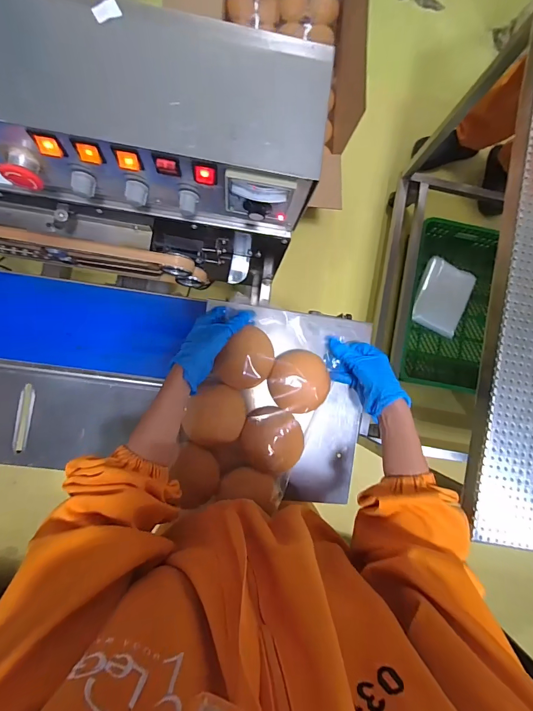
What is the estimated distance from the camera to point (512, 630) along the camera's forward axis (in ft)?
6.430

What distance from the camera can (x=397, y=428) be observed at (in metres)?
0.478

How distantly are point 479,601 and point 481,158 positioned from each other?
1.705 metres

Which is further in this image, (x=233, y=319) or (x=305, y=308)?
(x=305, y=308)

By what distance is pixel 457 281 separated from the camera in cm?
136.5

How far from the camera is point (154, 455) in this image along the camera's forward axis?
0.415 meters

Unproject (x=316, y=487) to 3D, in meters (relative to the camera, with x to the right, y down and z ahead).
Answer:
(0.084, 0.222, 0.596)

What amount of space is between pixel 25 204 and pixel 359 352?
0.508 metres

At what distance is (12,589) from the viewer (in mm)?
292

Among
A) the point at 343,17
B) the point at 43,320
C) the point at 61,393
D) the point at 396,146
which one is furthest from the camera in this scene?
the point at 396,146

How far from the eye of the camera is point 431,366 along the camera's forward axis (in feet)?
4.273

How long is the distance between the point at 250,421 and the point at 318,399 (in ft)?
0.369

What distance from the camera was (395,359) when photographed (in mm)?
1242

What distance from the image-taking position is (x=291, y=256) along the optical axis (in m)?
1.416

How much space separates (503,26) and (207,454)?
2036mm

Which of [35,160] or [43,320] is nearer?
[35,160]

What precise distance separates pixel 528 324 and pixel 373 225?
3.173 ft

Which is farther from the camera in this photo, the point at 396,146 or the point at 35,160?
the point at 396,146

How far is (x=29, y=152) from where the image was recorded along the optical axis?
36.9 cm

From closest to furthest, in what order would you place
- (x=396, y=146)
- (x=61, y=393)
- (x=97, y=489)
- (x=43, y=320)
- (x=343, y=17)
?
(x=97, y=489), (x=61, y=393), (x=43, y=320), (x=343, y=17), (x=396, y=146)

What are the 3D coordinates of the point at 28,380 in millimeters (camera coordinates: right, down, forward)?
(-376, 39, 559)

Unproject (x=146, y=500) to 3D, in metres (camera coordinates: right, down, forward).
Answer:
(-0.127, 0.154, 0.377)

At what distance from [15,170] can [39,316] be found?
55.8cm
